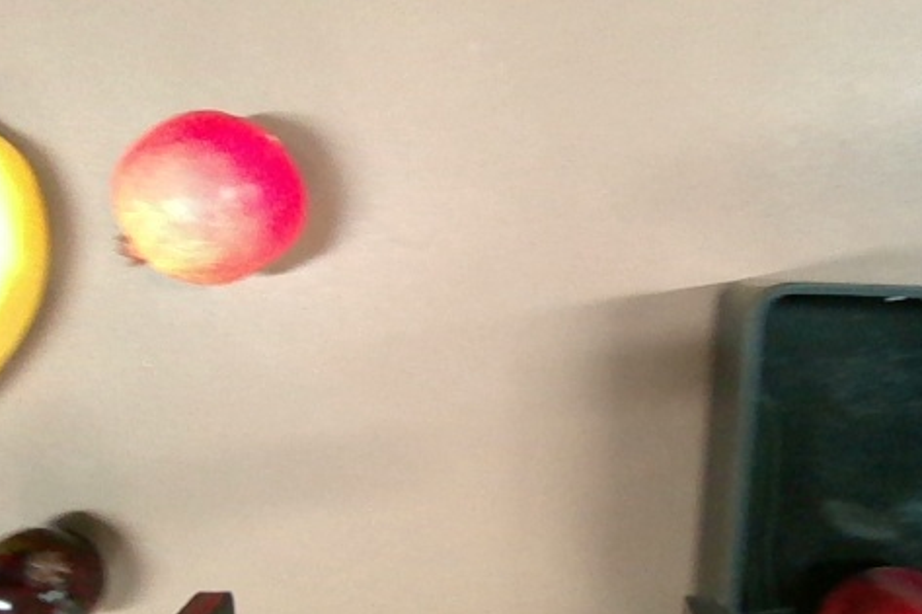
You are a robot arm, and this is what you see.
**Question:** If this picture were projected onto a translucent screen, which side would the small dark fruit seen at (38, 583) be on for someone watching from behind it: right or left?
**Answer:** right

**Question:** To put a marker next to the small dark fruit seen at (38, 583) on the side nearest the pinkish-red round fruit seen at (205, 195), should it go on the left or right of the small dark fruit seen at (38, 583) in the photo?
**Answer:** right

